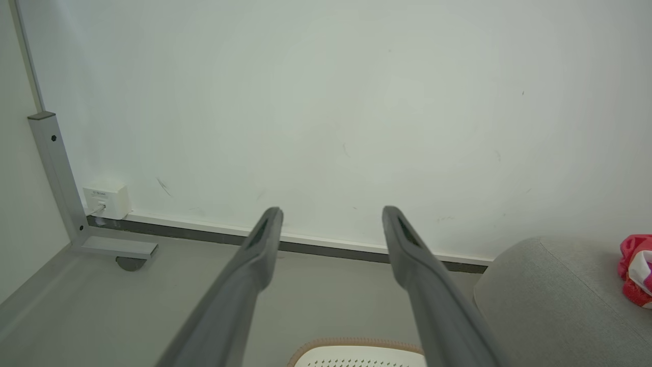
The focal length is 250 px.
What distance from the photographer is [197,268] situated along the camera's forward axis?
686 millimetres

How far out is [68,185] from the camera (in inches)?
20.21

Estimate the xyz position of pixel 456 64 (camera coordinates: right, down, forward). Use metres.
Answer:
(0.301, -0.302, 0.562)

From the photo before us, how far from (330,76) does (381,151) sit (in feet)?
0.754

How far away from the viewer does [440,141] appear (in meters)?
0.653

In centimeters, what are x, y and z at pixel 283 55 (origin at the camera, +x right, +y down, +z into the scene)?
(-9.5, -30.8, 53.9)

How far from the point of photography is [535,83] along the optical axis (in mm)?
587

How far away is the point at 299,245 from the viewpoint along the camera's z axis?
2.649 feet

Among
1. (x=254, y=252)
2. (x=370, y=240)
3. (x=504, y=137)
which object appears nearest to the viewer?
(x=254, y=252)

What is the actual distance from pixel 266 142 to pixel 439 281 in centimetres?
61.5

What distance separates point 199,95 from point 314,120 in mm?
274

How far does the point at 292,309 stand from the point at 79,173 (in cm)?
68.7

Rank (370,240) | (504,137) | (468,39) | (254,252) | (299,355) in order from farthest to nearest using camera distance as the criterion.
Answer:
(370,240) > (504,137) > (468,39) > (299,355) > (254,252)

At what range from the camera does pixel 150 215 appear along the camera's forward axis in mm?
720

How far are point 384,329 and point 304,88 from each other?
0.638 metres

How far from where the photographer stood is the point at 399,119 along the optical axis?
0.620 meters

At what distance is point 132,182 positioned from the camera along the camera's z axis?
2.193 feet

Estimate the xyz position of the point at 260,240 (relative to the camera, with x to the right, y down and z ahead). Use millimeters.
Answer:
(-24, 17, 90)

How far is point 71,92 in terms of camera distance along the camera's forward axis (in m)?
0.549

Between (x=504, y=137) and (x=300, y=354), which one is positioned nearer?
(x=300, y=354)

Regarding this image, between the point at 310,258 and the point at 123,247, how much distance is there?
50.9 centimetres
